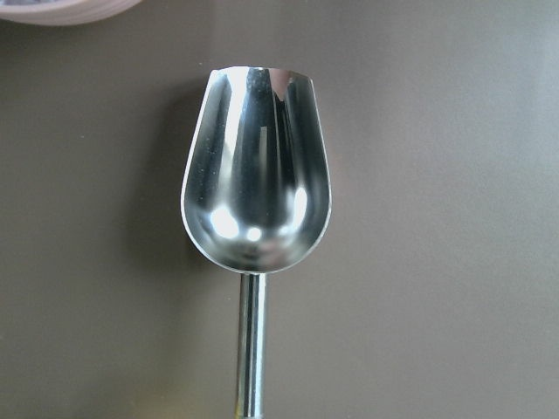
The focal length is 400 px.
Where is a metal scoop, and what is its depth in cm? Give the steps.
Location: (255, 198)
Endpoints: (194, 243), (317, 243)
Size in pixels = 317 - 194 = 123 px
Actual size ≈ 7.9 cm
Distance from the camera = focal length · actual size / size in pixels = 400 · 7.9 / 123 = 25.7 cm
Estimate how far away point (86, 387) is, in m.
0.30
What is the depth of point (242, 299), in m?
0.26
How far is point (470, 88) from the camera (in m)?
0.31
